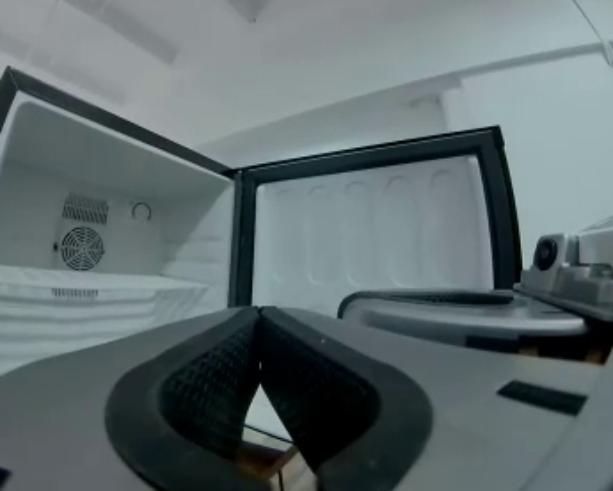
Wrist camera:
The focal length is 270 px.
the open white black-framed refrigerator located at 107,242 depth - 0.55 meters
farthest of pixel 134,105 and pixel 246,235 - pixel 134,105
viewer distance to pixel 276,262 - 0.60 meters
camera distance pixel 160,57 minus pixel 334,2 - 0.66 meters
